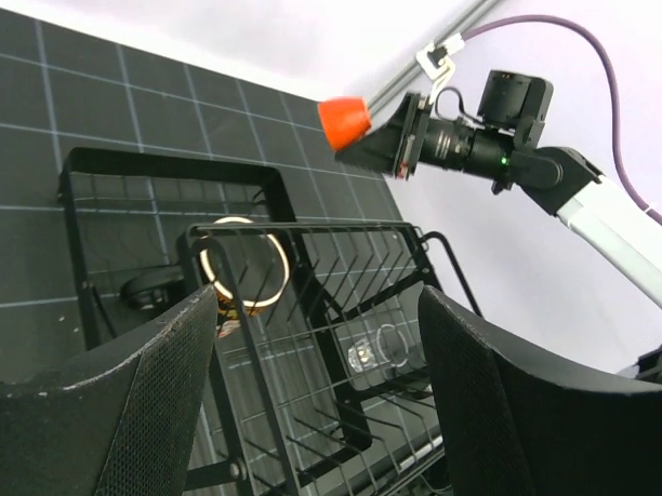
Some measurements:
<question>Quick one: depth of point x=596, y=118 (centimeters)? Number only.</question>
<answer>74.2</answer>
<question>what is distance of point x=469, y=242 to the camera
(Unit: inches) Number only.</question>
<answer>35.9</answer>
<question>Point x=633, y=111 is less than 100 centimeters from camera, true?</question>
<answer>Yes.</answer>
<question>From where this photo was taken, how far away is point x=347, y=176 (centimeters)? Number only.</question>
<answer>87.6</answer>
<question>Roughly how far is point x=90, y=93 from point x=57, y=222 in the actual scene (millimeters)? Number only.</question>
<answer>209</answer>
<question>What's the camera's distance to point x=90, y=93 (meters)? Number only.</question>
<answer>0.563</answer>
